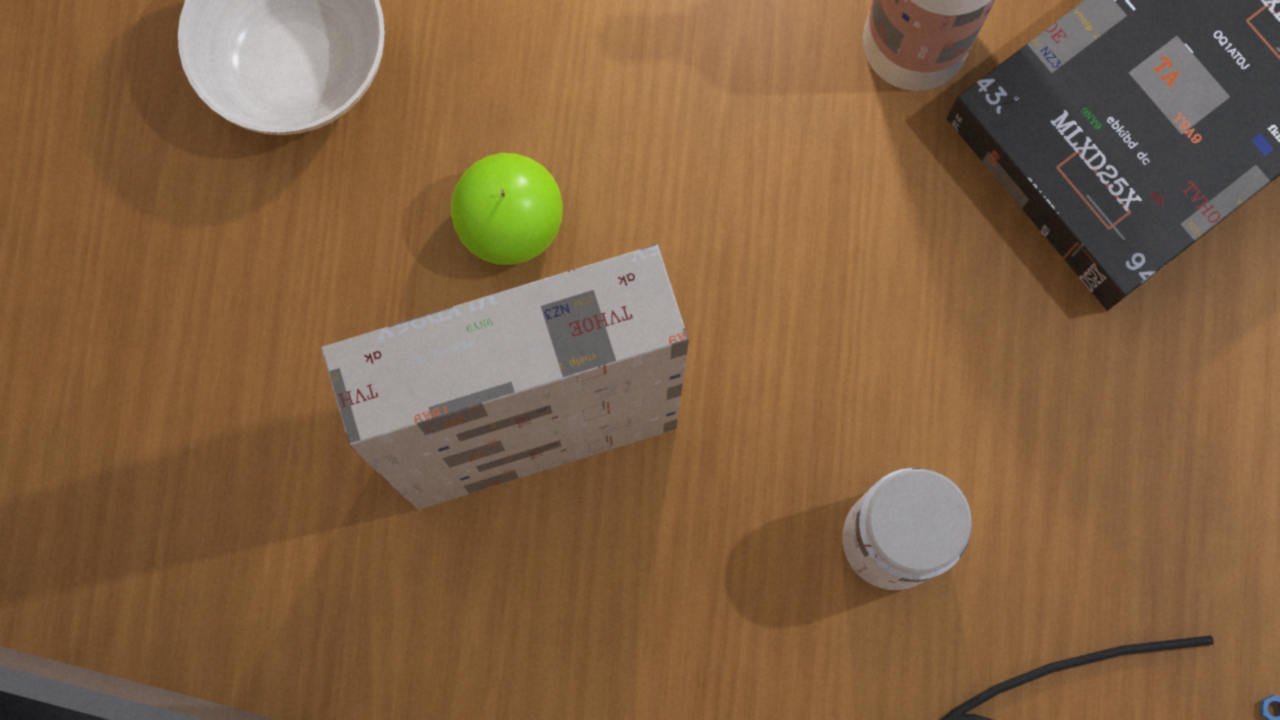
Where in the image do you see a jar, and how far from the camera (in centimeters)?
[907,529], 118.4 centimeters

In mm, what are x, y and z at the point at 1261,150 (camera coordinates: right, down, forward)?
(422, -142, 1308)

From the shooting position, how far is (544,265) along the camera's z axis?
4.414 ft

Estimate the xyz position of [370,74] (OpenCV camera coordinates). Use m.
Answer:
(-0.184, -0.194, 1.311)

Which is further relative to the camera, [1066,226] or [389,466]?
[1066,226]

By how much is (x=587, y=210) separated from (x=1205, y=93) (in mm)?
432

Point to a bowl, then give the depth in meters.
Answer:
[281,59], 1.368 meters

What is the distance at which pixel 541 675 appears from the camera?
50.94 inches

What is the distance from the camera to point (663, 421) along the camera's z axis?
4.161 ft

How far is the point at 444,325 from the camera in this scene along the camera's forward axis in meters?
1.010

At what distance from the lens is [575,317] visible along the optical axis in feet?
3.316

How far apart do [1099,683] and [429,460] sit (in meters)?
0.490

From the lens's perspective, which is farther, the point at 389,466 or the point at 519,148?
the point at 519,148

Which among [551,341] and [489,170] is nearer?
[551,341]

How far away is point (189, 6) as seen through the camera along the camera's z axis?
1322 mm

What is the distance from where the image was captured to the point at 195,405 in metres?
1.327

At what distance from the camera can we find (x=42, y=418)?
1325mm

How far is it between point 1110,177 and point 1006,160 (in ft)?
0.231

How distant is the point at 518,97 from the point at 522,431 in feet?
1.085
